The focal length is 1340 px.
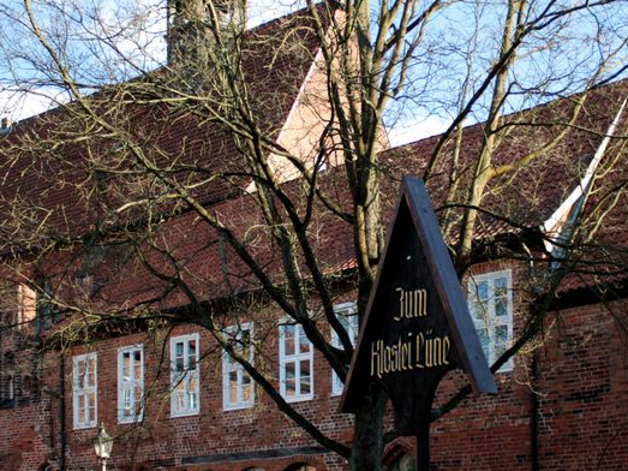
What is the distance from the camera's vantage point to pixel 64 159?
47.9 ft

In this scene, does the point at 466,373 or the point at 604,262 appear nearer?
the point at 466,373

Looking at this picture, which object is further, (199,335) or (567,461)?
(199,335)

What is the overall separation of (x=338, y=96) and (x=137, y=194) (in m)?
2.59

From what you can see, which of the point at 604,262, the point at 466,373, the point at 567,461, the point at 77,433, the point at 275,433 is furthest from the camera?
the point at 77,433

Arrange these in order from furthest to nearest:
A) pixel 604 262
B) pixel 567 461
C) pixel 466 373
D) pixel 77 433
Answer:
pixel 77 433
pixel 567 461
pixel 604 262
pixel 466 373

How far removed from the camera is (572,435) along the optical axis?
67.9 ft

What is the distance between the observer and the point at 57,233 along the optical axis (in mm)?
15662

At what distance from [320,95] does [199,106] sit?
6.36 feet

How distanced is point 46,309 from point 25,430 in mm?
16545

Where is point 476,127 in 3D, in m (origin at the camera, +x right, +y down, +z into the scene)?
(2.74, -1.81, 22.44)

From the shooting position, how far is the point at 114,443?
2962 cm

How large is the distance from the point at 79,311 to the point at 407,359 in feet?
27.2

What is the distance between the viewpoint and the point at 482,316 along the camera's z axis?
59.9 feet

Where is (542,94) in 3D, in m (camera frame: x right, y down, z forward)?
(2.58, -1.60, 15.00)

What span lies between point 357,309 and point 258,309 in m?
1.60

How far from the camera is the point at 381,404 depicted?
1492cm

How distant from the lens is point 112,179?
15.3 meters

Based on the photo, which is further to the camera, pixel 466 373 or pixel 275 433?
pixel 275 433

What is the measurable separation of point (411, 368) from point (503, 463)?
14.5 meters

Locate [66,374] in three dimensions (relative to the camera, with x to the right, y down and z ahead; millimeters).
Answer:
(-5767, 3226, 31558)

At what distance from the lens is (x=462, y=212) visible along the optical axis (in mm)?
15959

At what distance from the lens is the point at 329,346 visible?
15176 mm
